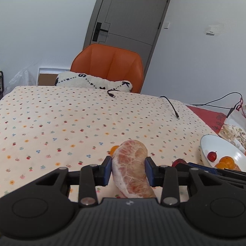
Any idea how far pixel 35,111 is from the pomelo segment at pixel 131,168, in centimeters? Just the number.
27.6
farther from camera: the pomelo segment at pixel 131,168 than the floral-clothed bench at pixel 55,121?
Nope
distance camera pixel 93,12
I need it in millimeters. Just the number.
1173
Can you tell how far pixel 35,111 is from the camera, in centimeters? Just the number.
29.0
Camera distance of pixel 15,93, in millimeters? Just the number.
334
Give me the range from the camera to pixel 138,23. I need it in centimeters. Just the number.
139.0
